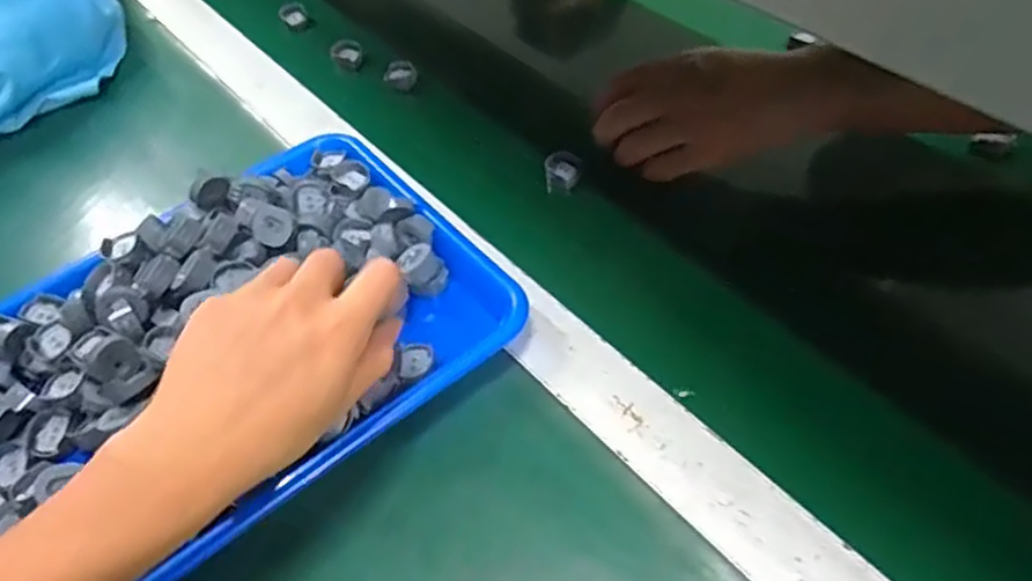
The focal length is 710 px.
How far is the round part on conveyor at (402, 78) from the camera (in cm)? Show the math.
Opposite edges: (387, 66), (416, 83)
Physical size ≈ 3.1 cm
Size in pixels = √((416 − 387)² + (83 − 66)²) = 34 px
Depth = focal length × physical size ÷ size in pixels = 710 × 3.1 ÷ 34 = 64.7 cm
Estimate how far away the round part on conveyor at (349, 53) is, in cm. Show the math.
Opposite edges: (329, 55), (364, 55)
Physical size ≈ 3.4 cm
Size in pixels = 364 − 329 = 35 px
Depth = focal length × physical size ÷ size in pixels = 710 × 3.4 ÷ 35 = 69.0 cm
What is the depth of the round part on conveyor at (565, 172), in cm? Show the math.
Opposite edges: (564, 150), (564, 194)
Physical size ≈ 3.4 cm
Size in pixels = 194 − 150 = 44 px
Depth = focal length × physical size ÷ size in pixels = 710 × 3.4 ÷ 44 = 54.9 cm
